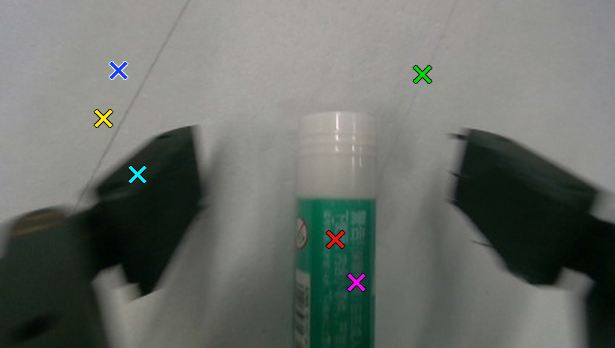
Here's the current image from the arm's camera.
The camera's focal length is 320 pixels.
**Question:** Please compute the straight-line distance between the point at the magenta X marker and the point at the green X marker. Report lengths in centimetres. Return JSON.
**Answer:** {"result_cm": 8.4}

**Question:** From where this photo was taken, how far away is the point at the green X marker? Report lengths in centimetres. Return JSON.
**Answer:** {"result_cm": 12.3}

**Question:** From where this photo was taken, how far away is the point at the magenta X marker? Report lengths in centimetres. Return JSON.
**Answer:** {"result_cm": 8.9}

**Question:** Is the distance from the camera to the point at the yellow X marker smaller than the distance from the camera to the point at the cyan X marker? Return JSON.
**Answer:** {"result": false}

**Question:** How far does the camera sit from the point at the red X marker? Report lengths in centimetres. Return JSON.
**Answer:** {"result_cm": 9.0}

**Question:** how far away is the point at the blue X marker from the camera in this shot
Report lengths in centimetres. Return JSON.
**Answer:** {"result_cm": 11.1}

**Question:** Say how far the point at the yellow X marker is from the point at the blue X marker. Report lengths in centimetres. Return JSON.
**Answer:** {"result_cm": 1.8}

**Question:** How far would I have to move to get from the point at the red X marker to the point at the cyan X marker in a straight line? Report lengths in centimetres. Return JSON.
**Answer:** {"result_cm": 5.3}

